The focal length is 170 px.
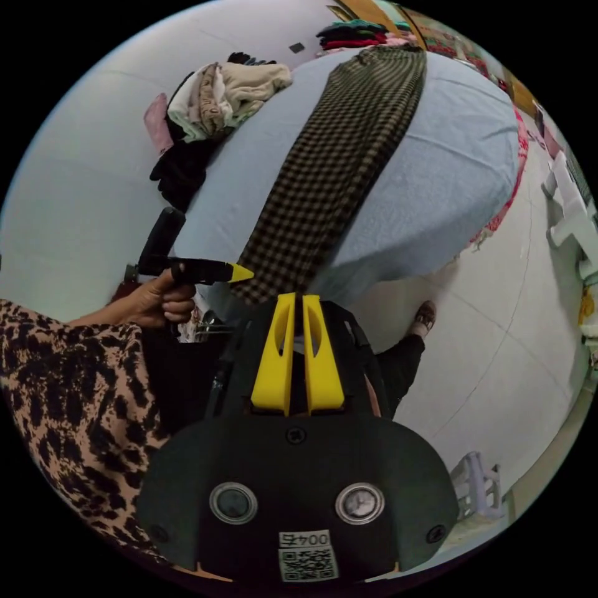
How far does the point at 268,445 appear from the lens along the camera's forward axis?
0.139 ft

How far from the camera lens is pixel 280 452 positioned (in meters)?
0.041
